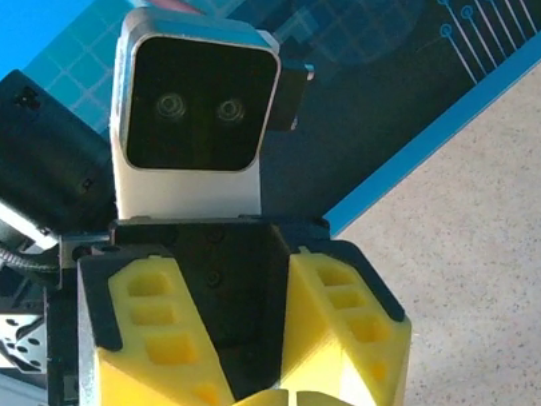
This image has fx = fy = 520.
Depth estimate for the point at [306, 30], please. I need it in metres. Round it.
around 0.68 metres

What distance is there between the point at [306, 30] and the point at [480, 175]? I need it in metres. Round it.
around 0.28 metres

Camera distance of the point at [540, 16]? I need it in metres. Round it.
around 0.74 metres

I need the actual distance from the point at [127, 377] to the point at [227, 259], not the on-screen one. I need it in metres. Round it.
around 0.07 metres

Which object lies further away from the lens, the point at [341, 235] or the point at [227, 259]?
the point at [341, 235]

